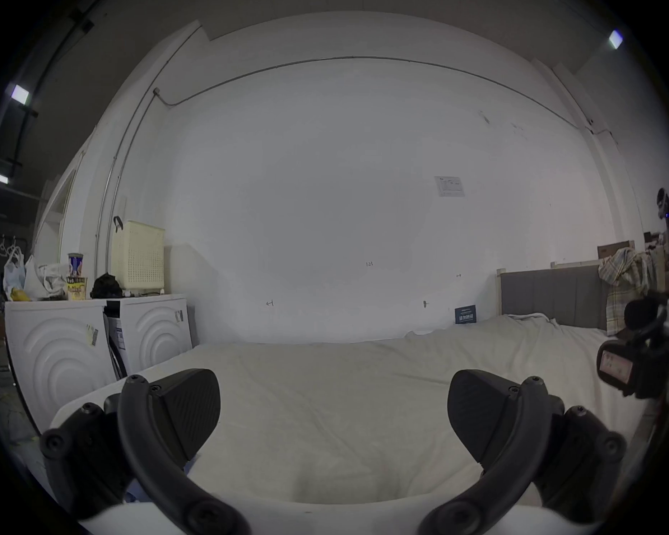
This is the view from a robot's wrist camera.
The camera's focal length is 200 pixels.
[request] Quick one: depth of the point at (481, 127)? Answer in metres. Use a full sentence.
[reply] In this image, the depth of the point at (481, 127) is roughly 1.29 metres.
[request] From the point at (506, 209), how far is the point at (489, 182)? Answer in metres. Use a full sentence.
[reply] The straight-line distance between the point at (506, 209) and the point at (489, 182) is 0.25 metres.
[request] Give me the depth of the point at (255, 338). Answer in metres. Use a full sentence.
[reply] Measured from the camera, the point at (255, 338) is 1.24 metres away.
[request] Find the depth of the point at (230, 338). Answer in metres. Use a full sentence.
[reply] The point at (230, 338) has a depth from the camera of 1.25 metres.
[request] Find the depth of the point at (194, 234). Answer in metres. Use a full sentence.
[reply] The camera sees the point at (194, 234) at a depth of 1.32 metres.
